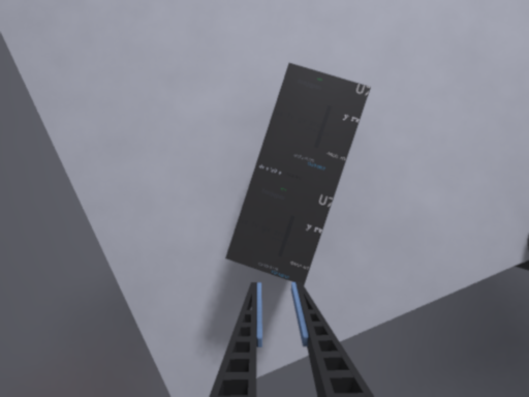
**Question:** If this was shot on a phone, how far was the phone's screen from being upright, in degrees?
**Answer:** 87°.

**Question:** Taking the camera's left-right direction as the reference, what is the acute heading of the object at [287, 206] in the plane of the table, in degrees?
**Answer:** 72°.

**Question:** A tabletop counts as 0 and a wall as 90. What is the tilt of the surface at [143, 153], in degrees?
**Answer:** 0°.

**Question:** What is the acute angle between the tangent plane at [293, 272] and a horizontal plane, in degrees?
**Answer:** 0°.

